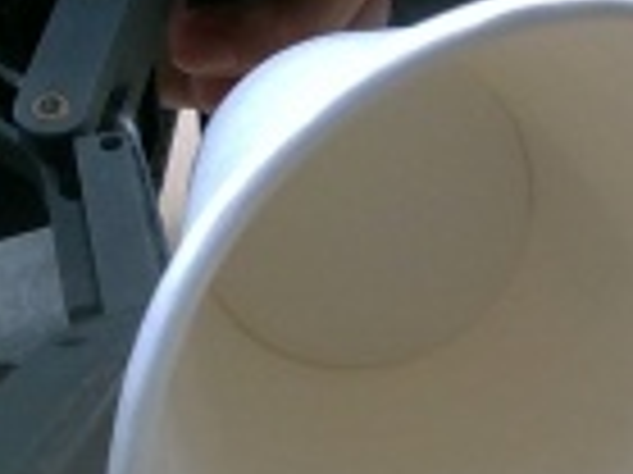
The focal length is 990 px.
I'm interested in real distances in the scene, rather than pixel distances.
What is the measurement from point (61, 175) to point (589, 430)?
7.8 cm

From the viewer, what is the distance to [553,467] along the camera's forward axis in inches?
4.86

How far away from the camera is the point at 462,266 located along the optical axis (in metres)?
0.15

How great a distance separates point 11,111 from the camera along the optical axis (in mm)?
151

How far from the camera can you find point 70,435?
7.4cm

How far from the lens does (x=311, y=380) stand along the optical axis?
14.8 centimetres

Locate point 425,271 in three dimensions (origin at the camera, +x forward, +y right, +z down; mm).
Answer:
(150, 17, 5)

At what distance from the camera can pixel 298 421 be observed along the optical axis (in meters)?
0.13

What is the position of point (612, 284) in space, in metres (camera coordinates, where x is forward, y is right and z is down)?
(0.127, 0.039, 0.006)

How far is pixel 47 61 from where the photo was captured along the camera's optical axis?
0.14m

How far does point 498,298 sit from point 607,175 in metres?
0.04

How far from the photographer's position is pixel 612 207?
4.81 inches

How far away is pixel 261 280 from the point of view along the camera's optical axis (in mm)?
142

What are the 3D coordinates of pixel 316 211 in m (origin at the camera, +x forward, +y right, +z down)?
(0.141, 0.001, -0.003)
